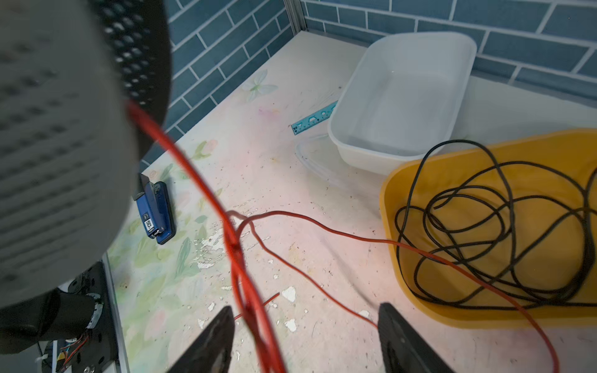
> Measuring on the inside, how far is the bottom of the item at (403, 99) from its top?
approximately 2.5 inches
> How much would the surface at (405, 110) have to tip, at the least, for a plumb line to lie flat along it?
approximately 88 degrees
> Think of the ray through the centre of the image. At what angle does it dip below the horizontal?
approximately 54 degrees
